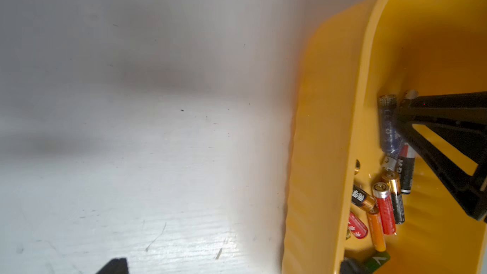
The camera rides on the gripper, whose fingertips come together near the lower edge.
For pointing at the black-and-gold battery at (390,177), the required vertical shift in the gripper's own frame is down.
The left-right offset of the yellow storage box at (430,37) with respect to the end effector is 0.165 m to the right.
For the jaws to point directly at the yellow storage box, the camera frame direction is up.
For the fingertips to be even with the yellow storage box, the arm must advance 0.150 m.
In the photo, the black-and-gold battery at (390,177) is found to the right of the gripper.
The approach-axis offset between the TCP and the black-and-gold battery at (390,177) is 0.117 m.
